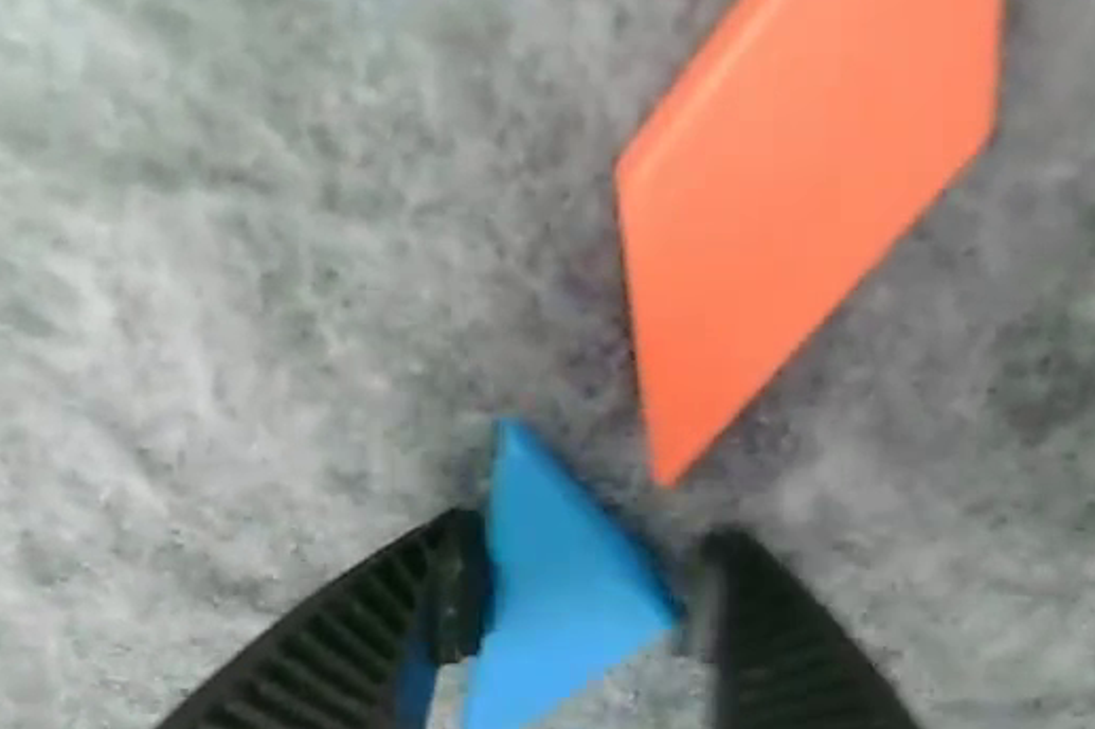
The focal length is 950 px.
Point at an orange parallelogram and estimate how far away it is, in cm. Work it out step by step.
Location: (812, 162)
Edge pixels: (683, 71), (902, 235)
Span in the image = sqrt((902 - 683)**2 + (235 - 71)**2) = 274 px
Actual span ~ 2.6 cm
Distance = focal length * actual span / span in the image = 950 * 2.6 / 274 = 9.0 cm
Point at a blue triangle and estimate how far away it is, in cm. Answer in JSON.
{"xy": [558, 615], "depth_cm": 11.5}
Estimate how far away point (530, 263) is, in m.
0.102
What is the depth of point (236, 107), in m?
0.095
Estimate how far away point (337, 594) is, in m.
0.104
